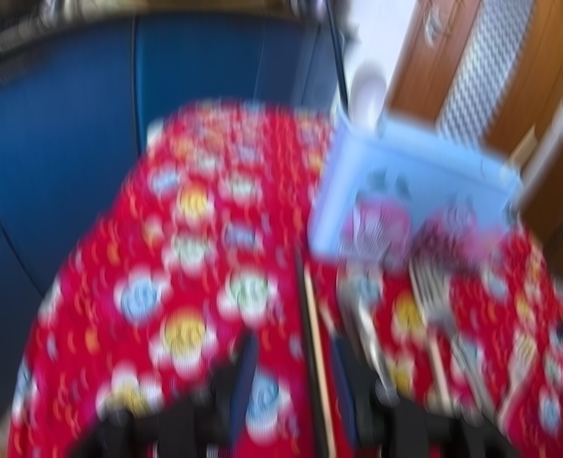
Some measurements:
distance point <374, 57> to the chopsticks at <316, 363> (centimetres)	161
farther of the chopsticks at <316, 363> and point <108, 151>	point <108, 151>
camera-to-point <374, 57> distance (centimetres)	129
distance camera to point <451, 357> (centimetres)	17
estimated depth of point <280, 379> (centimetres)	15
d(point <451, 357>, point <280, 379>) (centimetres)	13
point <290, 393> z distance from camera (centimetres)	14
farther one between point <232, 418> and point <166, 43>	point <166, 43>
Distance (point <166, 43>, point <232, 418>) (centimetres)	71
